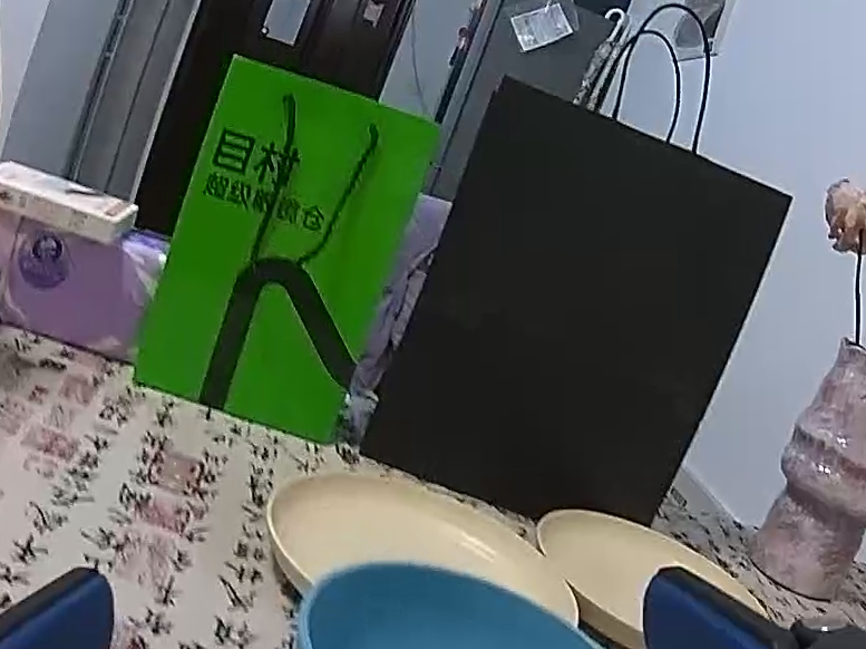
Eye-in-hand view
If a hook dragged the black bag seen at (597, 269) horizontally until it reached the nearer side edge of the picture, would it move right or left?
right
Would a small pan to the left move the black bag seen at (597, 269) closer to the edge of the picture?
yes
